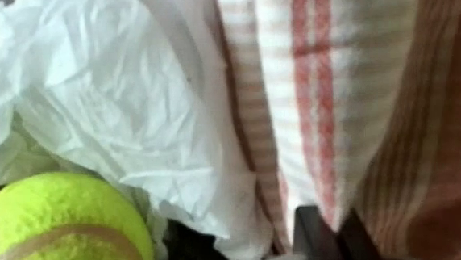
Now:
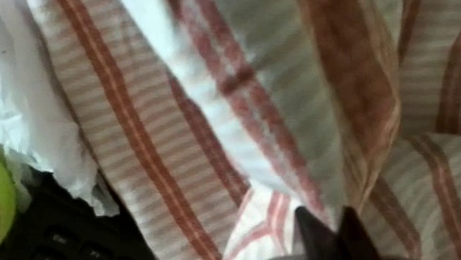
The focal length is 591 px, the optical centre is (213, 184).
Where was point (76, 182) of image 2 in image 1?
[248, 249]
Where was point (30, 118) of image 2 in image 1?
[219, 172]
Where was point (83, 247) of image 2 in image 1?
out of view
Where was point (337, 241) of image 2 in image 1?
on the gripper
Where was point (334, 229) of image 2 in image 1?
on the gripper
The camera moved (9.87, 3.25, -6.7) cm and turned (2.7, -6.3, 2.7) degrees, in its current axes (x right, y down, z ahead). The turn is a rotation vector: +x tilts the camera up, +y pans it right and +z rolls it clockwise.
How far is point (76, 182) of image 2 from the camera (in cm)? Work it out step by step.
In image 1: (248, 249)
Lens distortion: small
Without the rotation = (248, 249) rotated by (-2.7, 6.3, -2.7) degrees = (318, 275)
Parallax in x = 318 - 76 = 242 px
Pixels from centre = 318 - 213 = 105 px
Depth = (focal length * move right - pixels from centre * move ahead) / parallax = (591 * 9.87 - 105 * (-6.7)) / 242 = (5833.17 - (-703.5)) / 242 = 6536.67 / 242 = 27.0 cm
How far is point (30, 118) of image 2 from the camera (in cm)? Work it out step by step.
In image 1: (219, 172)
Lens distortion: small
Without the rotation = (219, 172) rotated by (-2.7, 6.3, -2.7) degrees = (284, 198)
Parallax in x = 284 - 30 = 254 px
Pixels from centre = 284 - 213 = 71 px
Depth = (focal length * move right - pixels from centre * move ahead) / parallax = (591 * 9.87 - 71 * (-6.7)) / 254 = (5833.17 - (-475.7)) / 254 = 6308.87 / 254 = 24.8 cm
